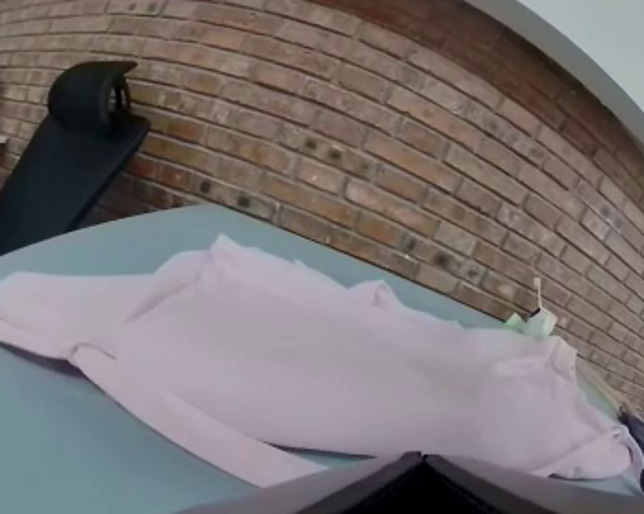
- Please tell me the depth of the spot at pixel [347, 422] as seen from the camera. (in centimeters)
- 18.2 centimeters
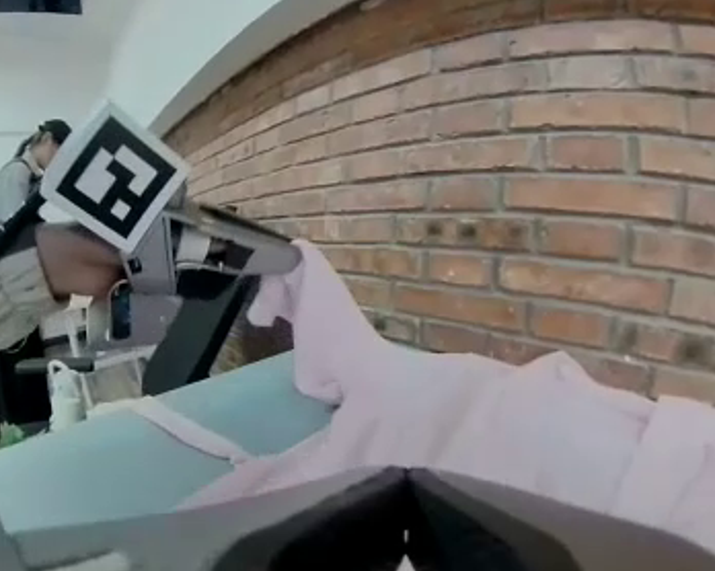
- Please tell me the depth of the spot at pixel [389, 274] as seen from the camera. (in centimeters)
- 56.5 centimeters
